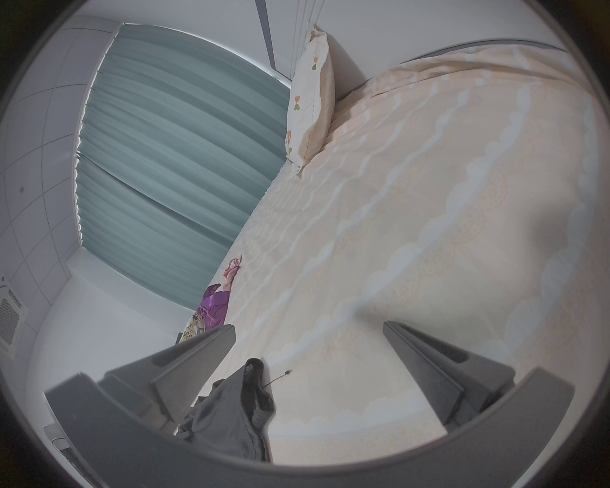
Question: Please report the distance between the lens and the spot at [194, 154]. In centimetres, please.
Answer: 117

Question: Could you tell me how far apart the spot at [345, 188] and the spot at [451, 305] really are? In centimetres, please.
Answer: 19

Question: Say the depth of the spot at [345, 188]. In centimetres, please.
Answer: 22

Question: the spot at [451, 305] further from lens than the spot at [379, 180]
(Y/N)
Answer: N.

